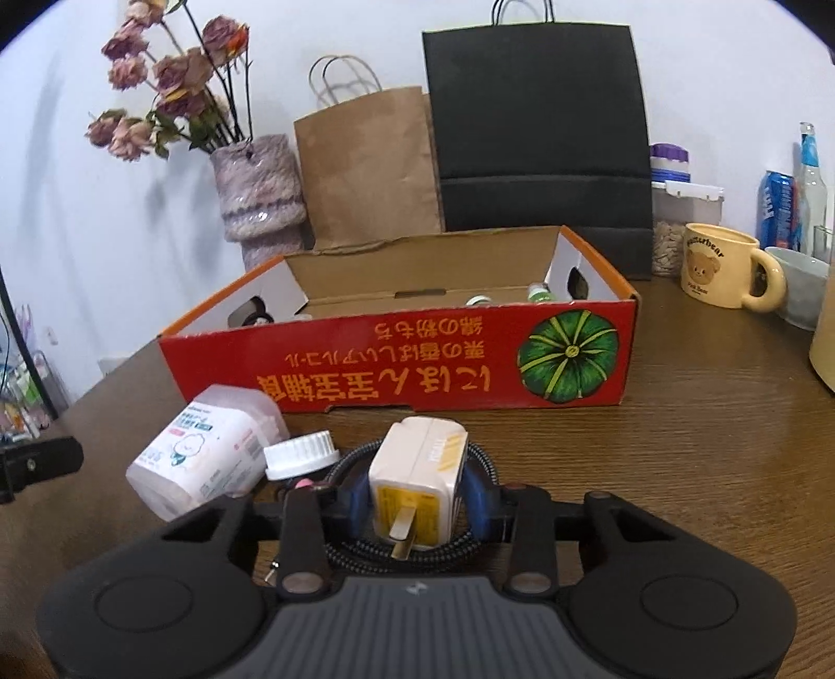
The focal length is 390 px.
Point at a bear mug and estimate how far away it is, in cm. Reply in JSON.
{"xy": [725, 266], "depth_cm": 30.9}
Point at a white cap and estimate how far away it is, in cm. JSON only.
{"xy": [301, 454], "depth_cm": 18.6}
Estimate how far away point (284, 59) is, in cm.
45.5
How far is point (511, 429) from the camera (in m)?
0.225
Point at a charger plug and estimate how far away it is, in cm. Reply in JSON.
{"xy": [417, 482], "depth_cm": 12.4}
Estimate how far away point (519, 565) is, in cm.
6.2
